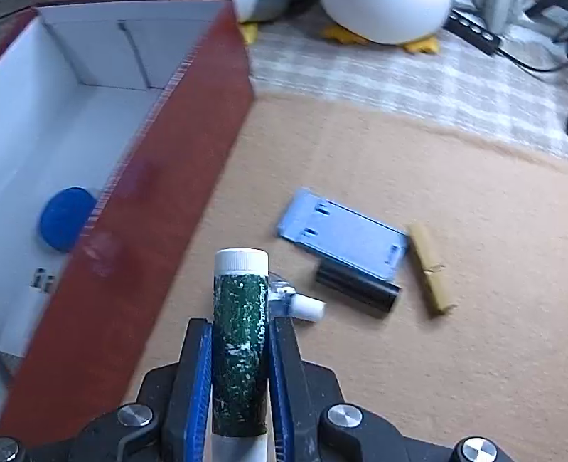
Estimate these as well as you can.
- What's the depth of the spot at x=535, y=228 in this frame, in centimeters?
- Seen from the camera, the spot at x=535, y=228 lies at a depth of 27.2 cm.
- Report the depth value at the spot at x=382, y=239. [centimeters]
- The spot at x=382, y=239 appears at a camera distance of 27.5 cm.
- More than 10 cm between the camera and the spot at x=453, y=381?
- Yes
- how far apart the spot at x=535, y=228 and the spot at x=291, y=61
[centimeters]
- In the real scene, the spot at x=535, y=228 and the spot at x=291, y=61 are separated by 24.6 cm, point to point.
